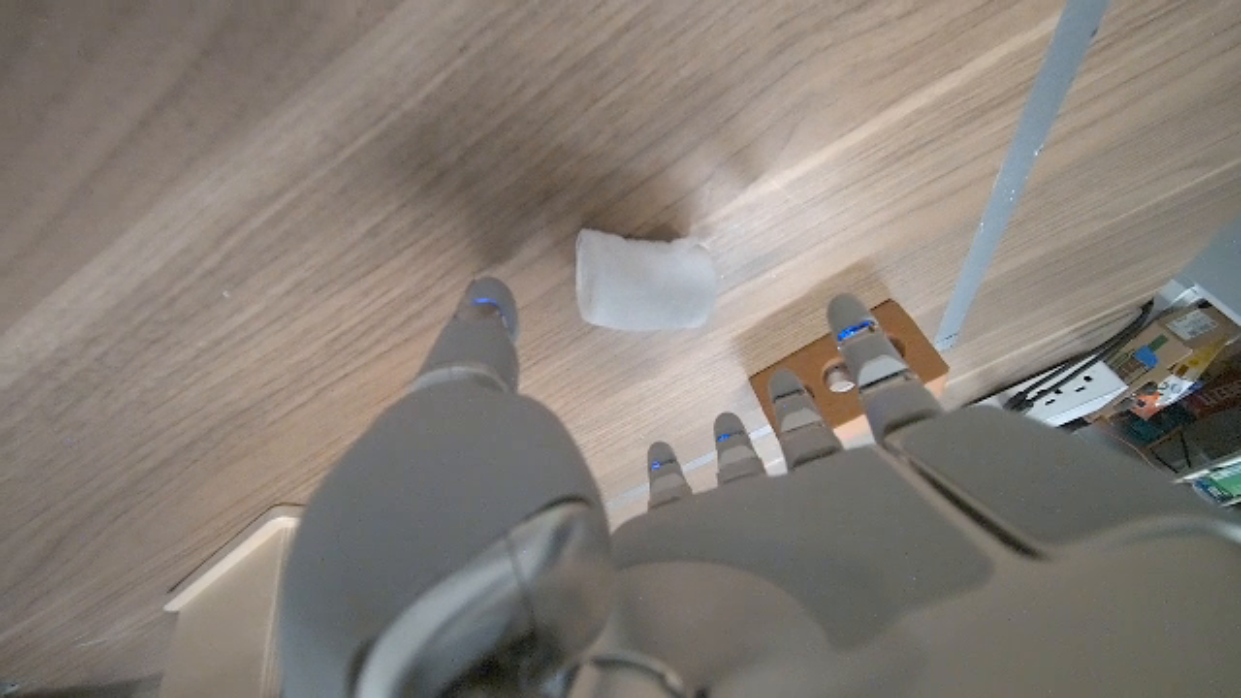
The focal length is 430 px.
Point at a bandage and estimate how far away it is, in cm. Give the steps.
Position in the image: (646, 282)
Endpoints: (577, 277), (718, 290)
Size in the image = √((718 − 577)² + (290 − 277)²) = 142 px
Real size ≈ 5.7 cm
Depth = focal length × real size ÷ size in the image = 430 × 5.7 ÷ 142 = 17.3 cm
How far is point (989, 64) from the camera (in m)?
0.161
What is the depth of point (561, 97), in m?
0.128
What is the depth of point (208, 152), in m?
0.115
